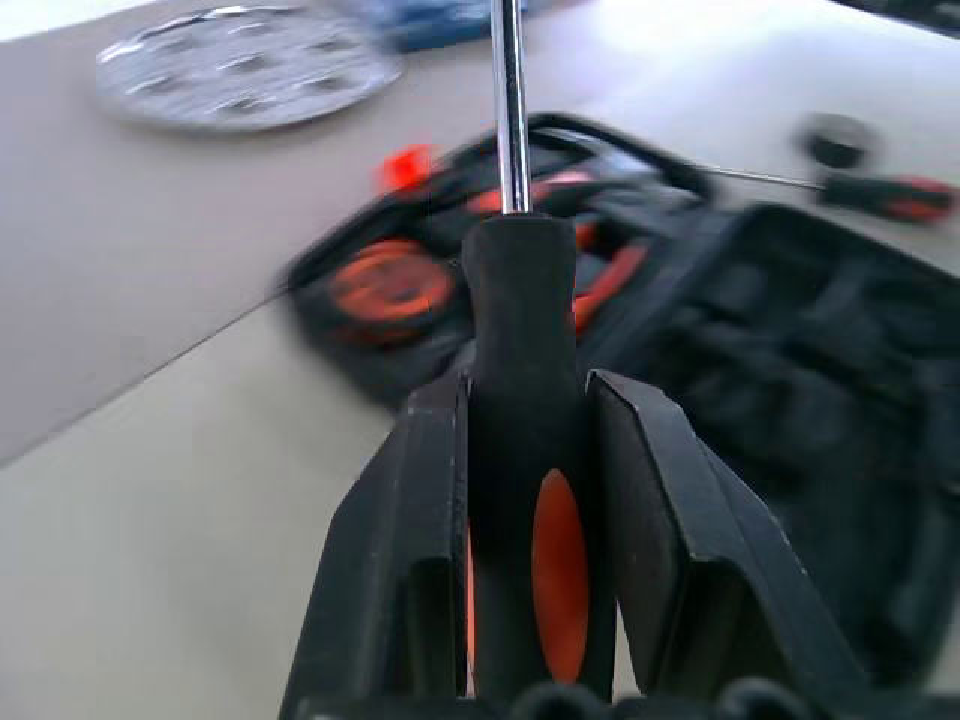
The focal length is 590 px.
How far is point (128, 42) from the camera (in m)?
0.472
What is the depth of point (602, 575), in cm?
8.3
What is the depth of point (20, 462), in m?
0.223
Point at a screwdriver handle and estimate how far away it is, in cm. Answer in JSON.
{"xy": [915, 201], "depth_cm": 35.7}
